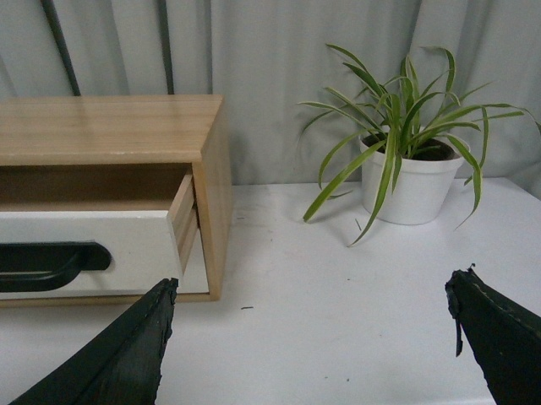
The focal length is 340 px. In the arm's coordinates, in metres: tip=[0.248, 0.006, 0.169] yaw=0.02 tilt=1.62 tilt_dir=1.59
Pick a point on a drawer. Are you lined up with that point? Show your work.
Drawer: at (94, 248)
Spot straight below the gripper: below the picture
Gap right in the picture: about -0.149 m
Gap up in the picture: about 0.139 m
Picture right, in the arm's axes = (cos(yaw), sin(yaw)) = (cos(0.02), sin(0.02)) = (1.000, 0.020)
Picture up, in the arm's axes = (-sin(yaw), cos(yaw)) = (-0.020, 1.000)
Move = gap right * picture right + gap up * picture up = -0.149 * (1.000, 0.020) + 0.139 * (-0.020, 1.000) = (-0.152, 0.136) m
Goal = tip + move = (0.248, 0.006) + (-0.152, 0.136) = (0.096, 0.142) m
Length of the move = sqrt((-0.152)^2 + 0.136^2) = 0.204 m
Lined up (within 0.02 m)? 0.204 >= 0.02, so no
